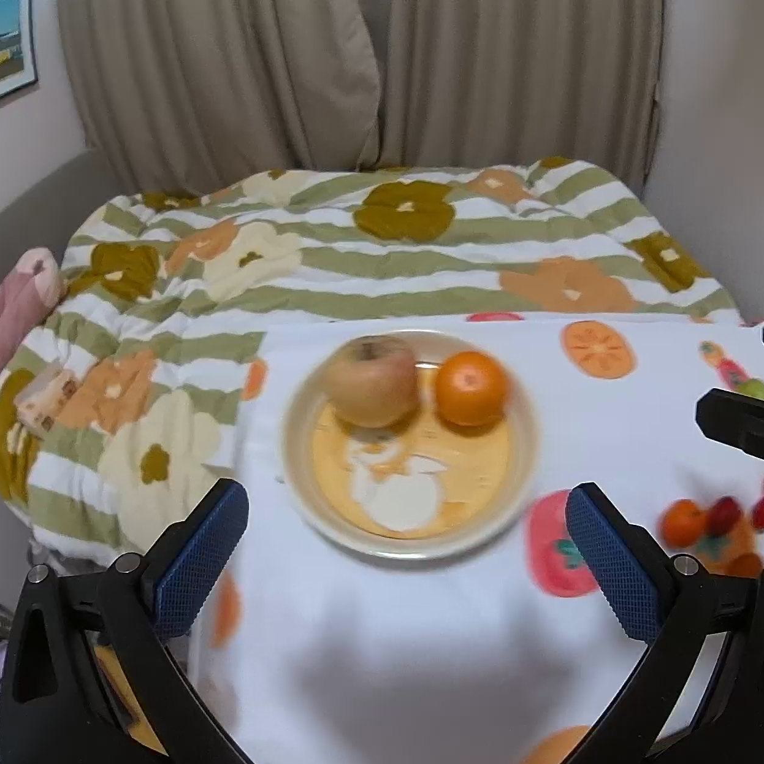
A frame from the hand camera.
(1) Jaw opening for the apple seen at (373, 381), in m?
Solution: 0.072 meters
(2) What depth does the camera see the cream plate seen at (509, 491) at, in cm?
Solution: 24.6 centimeters
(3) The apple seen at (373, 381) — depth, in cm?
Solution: 25.8 centimeters
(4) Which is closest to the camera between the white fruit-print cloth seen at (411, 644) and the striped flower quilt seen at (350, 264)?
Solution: the white fruit-print cloth
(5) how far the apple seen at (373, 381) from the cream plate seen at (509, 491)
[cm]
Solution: 12.2 centimeters
